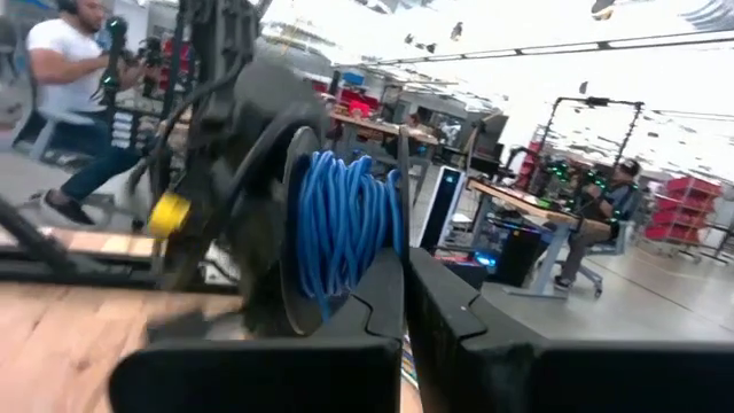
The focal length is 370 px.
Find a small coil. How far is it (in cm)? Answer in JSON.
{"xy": [345, 218], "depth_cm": 11.1}
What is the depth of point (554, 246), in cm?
306.5
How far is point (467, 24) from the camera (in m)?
4.906
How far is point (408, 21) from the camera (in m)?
5.029
